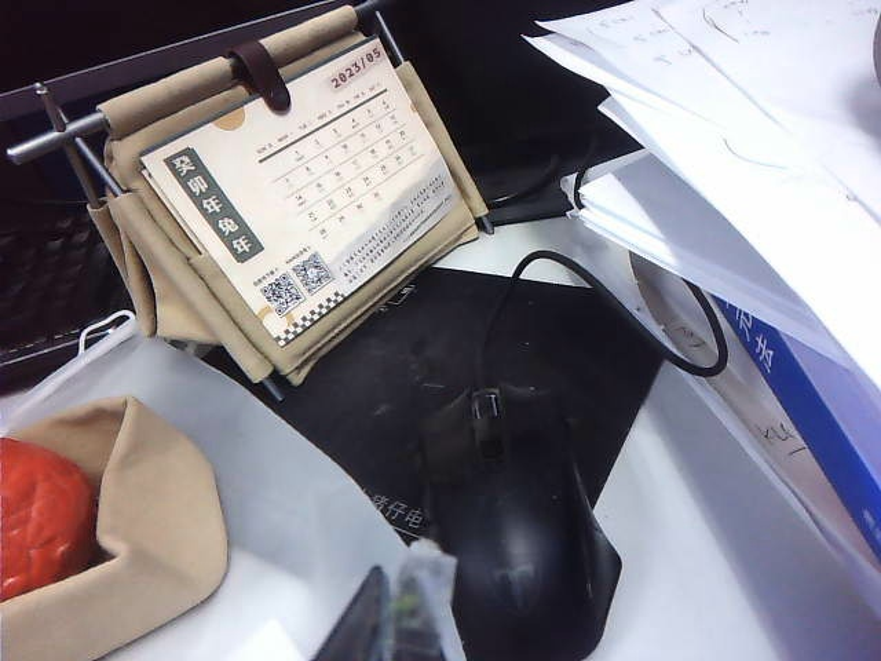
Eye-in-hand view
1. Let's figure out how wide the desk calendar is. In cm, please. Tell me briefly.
My estimate is 11.1 cm.
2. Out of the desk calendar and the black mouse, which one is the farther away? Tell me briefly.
The desk calendar is farther.
